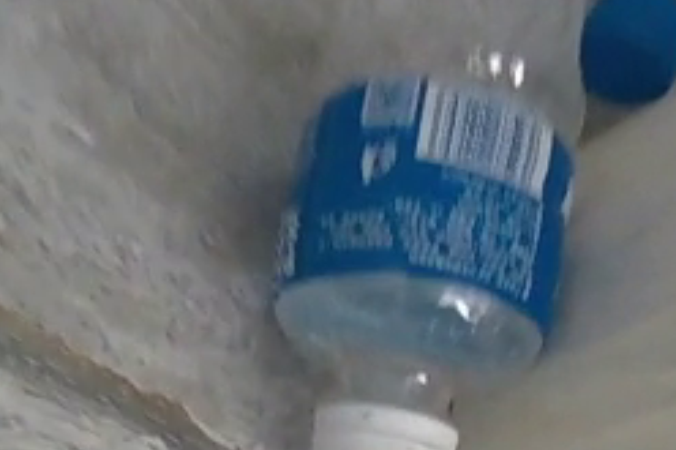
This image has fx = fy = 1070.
1. Which of the two gets the larger horizontal pixel coordinate, the blue cap at (x=641, y=28) or the barcode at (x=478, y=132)?
[A] the barcode
[B] the blue cap
[B] the blue cap
2. If the blue cap at (x=641, y=28) and the barcode traded places, would the barcode end up to the right or left of the blue cap at (x=641, y=28)?
[A] left
[B] right
[B] right
3. Starting a slow upward pan at the bottom of the picture, which would a viewer see before the other: the barcode or the blue cap at (x=641, y=28)?
[A] the blue cap
[B] the barcode
[B] the barcode
